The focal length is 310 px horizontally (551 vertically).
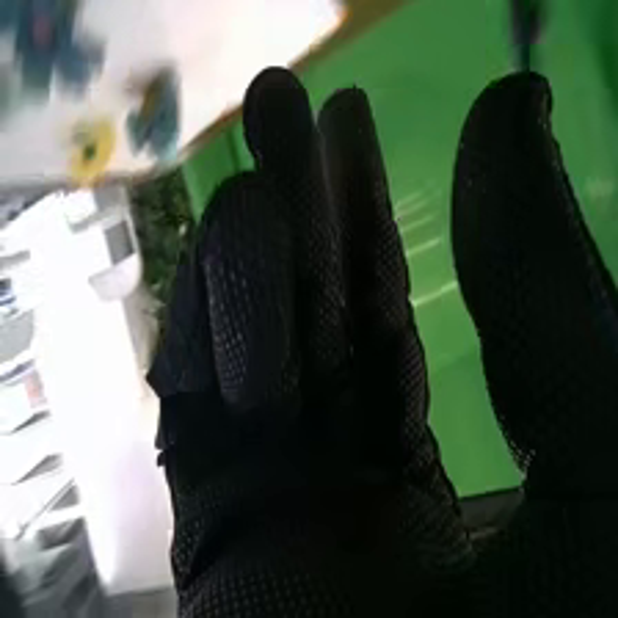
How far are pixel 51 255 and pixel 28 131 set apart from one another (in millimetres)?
3066

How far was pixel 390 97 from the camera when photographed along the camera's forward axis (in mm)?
1128

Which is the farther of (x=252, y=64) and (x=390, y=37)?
(x=390, y=37)

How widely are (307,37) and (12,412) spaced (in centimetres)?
479.7

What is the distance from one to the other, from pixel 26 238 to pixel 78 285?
1.618 ft

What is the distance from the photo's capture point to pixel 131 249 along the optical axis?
257.6 centimetres

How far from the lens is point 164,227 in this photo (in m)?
2.721

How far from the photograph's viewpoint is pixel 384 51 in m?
1.107

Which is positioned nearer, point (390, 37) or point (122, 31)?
point (122, 31)

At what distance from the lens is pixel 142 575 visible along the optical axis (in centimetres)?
291.2

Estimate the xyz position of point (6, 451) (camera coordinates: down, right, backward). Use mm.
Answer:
(956, -3589, -3644)

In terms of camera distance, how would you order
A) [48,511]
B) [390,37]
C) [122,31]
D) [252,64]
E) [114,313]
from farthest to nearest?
1. [48,511]
2. [114,313]
3. [390,37]
4. [252,64]
5. [122,31]

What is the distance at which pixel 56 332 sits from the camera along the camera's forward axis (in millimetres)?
2683

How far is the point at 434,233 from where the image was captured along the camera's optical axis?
45.73 inches

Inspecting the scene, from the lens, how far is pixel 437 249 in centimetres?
116.9

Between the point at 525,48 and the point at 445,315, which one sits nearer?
the point at 525,48

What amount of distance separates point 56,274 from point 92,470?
3.396 ft

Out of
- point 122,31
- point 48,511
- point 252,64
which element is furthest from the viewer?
point 48,511

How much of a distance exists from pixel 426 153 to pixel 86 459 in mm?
3199

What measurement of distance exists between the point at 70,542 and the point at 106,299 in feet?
8.036

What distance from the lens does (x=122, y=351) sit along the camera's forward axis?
2.614 meters

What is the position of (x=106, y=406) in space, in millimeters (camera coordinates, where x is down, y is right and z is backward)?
(495, -1805, -2712)

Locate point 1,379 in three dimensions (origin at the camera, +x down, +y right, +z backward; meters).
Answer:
(0.464, -3.519, -3.509)
